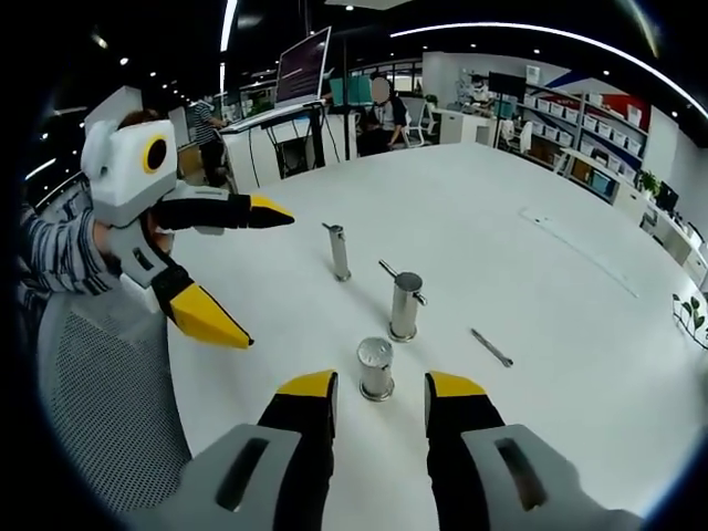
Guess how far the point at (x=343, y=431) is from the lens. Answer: Around 13.9 centimetres.
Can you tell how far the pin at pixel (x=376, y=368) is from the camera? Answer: I'd say 11.9 centimetres.
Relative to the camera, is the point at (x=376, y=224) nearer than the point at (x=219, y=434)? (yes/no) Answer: No
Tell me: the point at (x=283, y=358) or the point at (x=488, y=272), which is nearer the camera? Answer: It's the point at (x=283, y=358).
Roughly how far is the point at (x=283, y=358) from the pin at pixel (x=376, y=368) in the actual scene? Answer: I'd say 10.4 centimetres.
